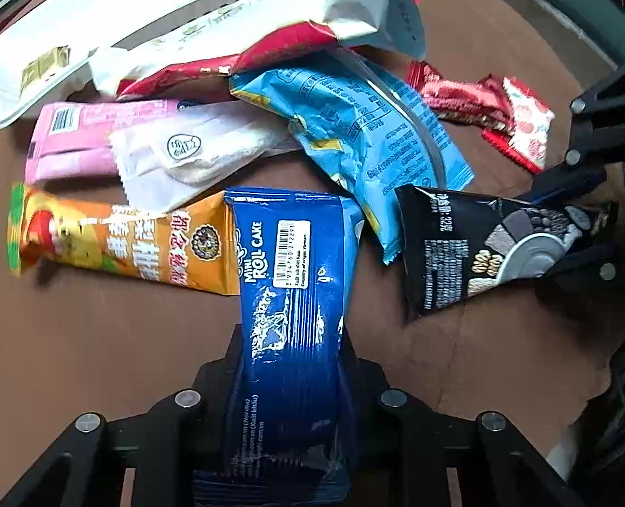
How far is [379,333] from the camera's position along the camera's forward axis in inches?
5.61

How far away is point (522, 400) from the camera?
129mm

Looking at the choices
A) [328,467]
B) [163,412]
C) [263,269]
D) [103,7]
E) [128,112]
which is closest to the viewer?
[163,412]

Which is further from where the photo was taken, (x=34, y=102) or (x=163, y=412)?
(x=34, y=102)

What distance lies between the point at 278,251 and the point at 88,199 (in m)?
0.121

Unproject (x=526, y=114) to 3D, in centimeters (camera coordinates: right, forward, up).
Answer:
(14.8, 17.9, 9.3)

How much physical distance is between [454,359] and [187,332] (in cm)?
12.3

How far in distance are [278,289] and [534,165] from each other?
0.176m

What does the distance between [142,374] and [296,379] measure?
0.252 ft

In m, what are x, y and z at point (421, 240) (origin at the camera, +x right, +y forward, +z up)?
(0.043, 0.128, 0.005)

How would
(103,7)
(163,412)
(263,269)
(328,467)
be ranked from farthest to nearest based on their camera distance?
(103,7) > (263,269) > (328,467) > (163,412)

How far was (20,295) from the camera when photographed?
0.132 m

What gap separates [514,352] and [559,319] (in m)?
0.039

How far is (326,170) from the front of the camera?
14.9 centimetres

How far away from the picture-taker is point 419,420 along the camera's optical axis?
0.074 meters

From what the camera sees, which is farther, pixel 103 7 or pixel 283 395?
pixel 103 7

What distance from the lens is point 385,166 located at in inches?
5.52

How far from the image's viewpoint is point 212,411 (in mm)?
80

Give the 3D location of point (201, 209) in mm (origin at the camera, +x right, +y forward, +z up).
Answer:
(-47, 135, 18)

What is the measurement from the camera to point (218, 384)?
0.296ft

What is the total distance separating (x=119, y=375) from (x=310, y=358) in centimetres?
9.3

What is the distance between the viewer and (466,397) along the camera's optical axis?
5.26 inches

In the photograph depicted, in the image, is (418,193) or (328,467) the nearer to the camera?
(328,467)
